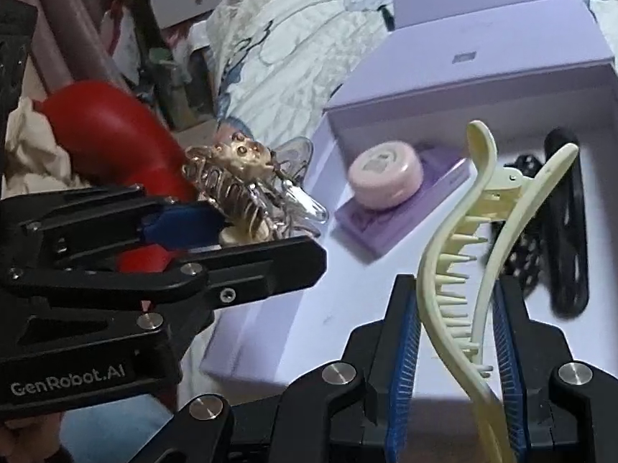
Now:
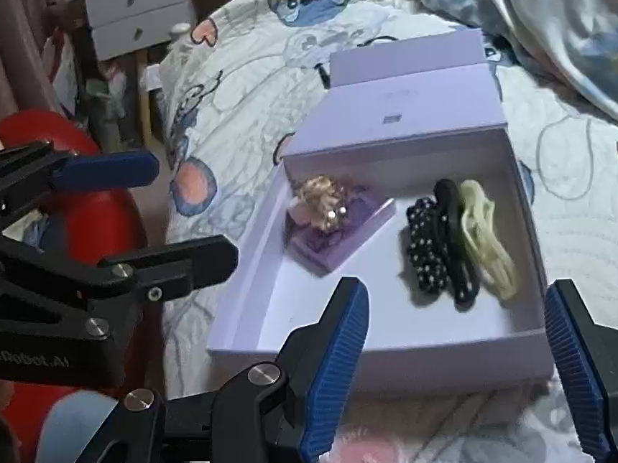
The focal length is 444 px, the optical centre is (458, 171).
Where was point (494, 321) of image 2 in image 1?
[600, 337]
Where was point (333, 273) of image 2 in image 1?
[384, 258]
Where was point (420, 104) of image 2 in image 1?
[500, 39]
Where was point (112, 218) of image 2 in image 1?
[169, 185]
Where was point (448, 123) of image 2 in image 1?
[536, 58]
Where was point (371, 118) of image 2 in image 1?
[440, 57]
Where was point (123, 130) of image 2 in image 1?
[191, 95]
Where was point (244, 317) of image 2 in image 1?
[263, 319]
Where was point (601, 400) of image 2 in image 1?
on the gripper
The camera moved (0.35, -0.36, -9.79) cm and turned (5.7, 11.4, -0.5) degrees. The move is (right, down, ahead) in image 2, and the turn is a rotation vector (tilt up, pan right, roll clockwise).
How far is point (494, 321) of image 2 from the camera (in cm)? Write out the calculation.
Same point in image 1: (600, 337)
Lens distortion: too large to triangulate
Depth by eye ≈ 29.7 cm
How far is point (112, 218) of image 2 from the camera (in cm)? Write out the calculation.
Same point in image 1: (169, 185)
Lens distortion: too large to triangulate
Depth by eye ≈ 67.5 cm
